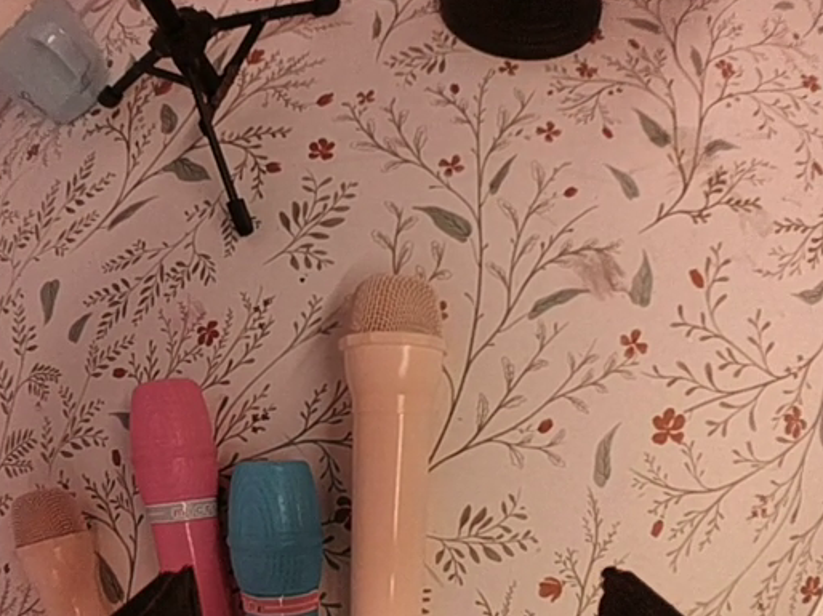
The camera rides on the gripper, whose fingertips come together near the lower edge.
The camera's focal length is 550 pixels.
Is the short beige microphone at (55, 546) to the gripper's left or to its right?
Going by the photo, left.
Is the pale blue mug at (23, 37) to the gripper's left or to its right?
Going by the photo, left.
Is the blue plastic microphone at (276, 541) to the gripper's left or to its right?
Going by the photo, left.
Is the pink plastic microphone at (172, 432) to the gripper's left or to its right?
Going by the photo, left.
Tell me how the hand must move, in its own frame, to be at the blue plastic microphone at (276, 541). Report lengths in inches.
In the end effector's own frame, reaching the blue plastic microphone at (276, 541) takes a move of 2.0 inches left, 3.6 inches down and 3.9 inches forward.
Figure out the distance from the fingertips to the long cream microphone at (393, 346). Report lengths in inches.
The fingertips are 5.6 inches from the long cream microphone at (393, 346).
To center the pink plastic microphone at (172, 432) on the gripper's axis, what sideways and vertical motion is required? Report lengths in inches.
The sideways and vertical offset from the gripper's axis to the pink plastic microphone at (172, 432) is 4.2 inches left and 2.4 inches down.
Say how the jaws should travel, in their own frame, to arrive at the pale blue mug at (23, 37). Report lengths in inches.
The TCP reaches the pale blue mug at (23, 37) after a tool-frame translation of 9.5 inches left, 5.7 inches up and 10.0 inches forward.
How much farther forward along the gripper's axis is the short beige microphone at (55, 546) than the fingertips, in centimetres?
9.9 centimetres.
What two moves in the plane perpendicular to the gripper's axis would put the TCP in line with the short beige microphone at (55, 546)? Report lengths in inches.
To center the short beige microphone at (55, 546) on the tool axis, the gripper moves 7.0 inches left and 4.5 inches down.
